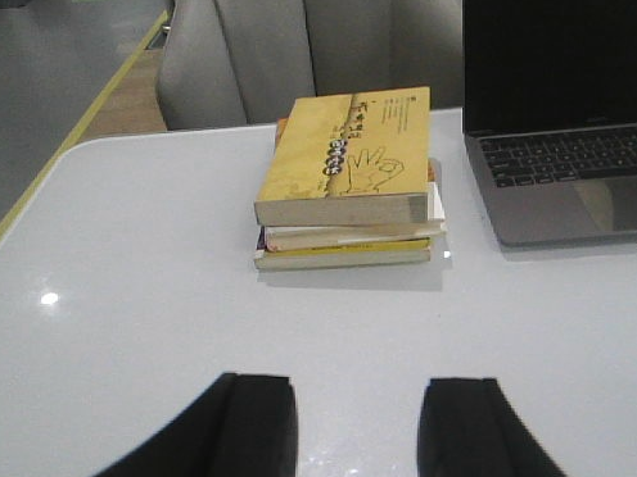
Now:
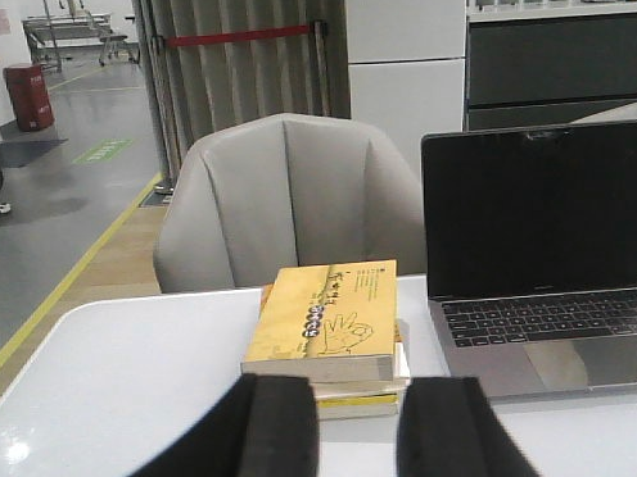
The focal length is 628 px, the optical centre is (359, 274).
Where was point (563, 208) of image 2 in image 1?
[630, 21]
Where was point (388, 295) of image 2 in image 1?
[420, 127]
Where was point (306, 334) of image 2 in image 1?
[327, 171]
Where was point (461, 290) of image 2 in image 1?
[503, 124]
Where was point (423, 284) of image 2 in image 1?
[458, 118]
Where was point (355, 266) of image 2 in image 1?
[381, 94]
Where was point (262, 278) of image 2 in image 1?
[277, 113]
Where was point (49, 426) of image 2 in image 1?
[51, 271]
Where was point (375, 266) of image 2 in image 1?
[405, 94]
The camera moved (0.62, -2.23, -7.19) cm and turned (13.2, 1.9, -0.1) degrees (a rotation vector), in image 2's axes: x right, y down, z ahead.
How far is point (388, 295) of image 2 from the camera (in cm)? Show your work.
In image 1: (420, 127)
Lens distortion: small
Without the rotation = (420, 127) rotated by (-13.2, -1.9, 0.1) degrees = (398, 275)
Parallax in y = 275 - 295 = -20 px
Pixels from centre = 275 - 274 = 1 px
Depth = (focal length · move down - pixels from centre · move ahead) / parallax = (628 · (-2.23) - 1 · (-7.19)) / (-20) = (-1400.44 - (-7.19)) / (-20) = -1393.25 / (-20) = 69.7 cm
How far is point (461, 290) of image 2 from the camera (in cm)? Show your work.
In image 1: (503, 124)
Lens distortion: small
Without the rotation = (503, 124) rotated by (-13.2, -1.9, 0.1) degrees = (478, 272)
Parallax in y = 272 - 290 = -18 px
Pixels from centre = 272 - 274 = -2 px
Depth = (focal length · move down - pixels from centre · move ahead) / parallax = (628 · (-2.23) - (-2) · (-7.19)) / (-18) = (-1400.44 - 14.38) / (-18) = -1414.82 / (-18) = 78.6 cm
